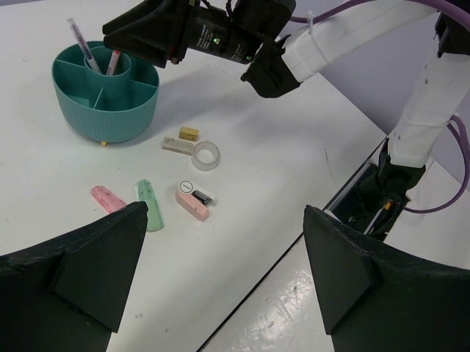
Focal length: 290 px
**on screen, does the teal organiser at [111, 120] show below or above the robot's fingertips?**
above

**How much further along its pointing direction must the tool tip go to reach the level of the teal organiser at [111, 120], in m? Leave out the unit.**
0.242

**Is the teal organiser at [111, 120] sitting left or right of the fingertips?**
left

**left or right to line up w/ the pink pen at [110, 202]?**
left

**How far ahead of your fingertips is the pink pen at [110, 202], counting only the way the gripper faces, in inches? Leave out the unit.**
6.2

